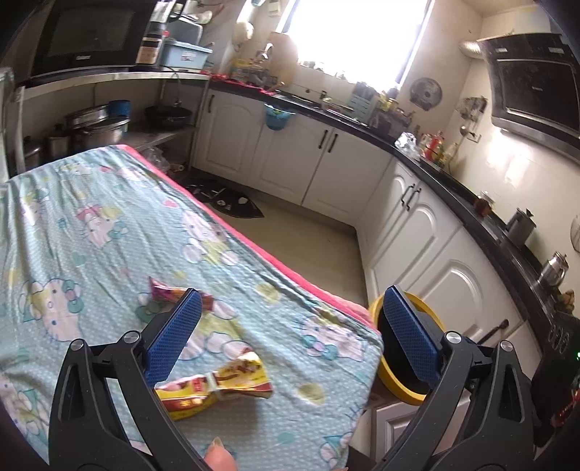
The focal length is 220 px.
Of the purple wrapper @ (x=170, y=290) and pixel (x=431, y=339), the one in front from the camera's view is pixel (x=431, y=339).
The actual distance between pixel (x=167, y=134) and the yellow wrapper @ (x=221, y=384) is close to 126 centimetres.
Ranking the table @ (x=109, y=232) and the yellow wrapper @ (x=221, y=384) by depth, the farther comes out as the table.
Measured point to point, pixel (x=442, y=143) and pixel (x=250, y=41) are 171 centimetres apart.
The distance of pixel (x=202, y=87) from the table @ (x=109, y=232) is about 129 centimetres.
The distance from the camera to pixel (x=288, y=286) is 32 centimetres.
Seen from the camera, pixel (x=202, y=87) lies at a depth of 113 centimetres.
The actual distance between pixel (x=431, y=339) and the purple wrapper @ (x=170, y=290) is close to 24 centimetres.
